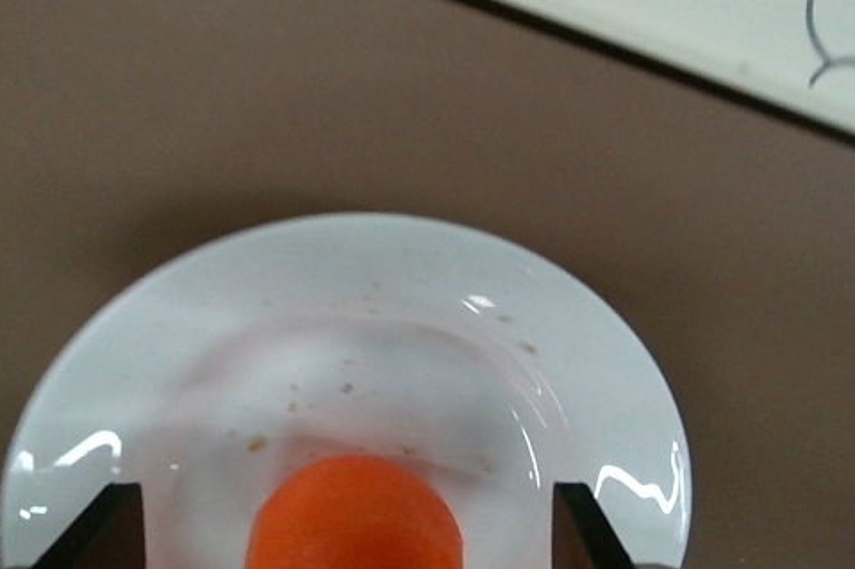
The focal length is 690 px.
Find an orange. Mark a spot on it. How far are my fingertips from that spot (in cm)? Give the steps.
Where the fingertips would meet: pixel (349, 497), depth ≈ 16.4 cm
Orange: pixel (352, 559), depth ≈ 20.9 cm
Forward = object depth - fingertip depth = 20.9 - 16.4 = 4.5 cm
Right of the fingertips ≈ -0.2 cm
Down from the fingertips ≈ 3.6 cm
Total distance = sqrt(forward^2 + right^2 + down^2) = sqrt(4.5^2 + (-0.2)^2 + 3.6^2) = 5.8 cm
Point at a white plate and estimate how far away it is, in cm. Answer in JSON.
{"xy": [138, 355], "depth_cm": 22.1}
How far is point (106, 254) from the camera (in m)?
0.23
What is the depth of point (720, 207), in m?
0.25
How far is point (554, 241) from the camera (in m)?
0.24
